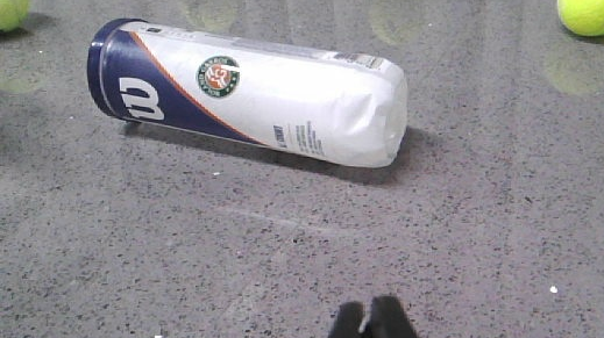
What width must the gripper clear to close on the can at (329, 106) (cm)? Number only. 6.7
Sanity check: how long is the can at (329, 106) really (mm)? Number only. 221
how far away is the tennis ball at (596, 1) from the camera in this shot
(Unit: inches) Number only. 20.1
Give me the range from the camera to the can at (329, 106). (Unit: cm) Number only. 35.1
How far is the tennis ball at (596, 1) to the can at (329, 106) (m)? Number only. 0.297
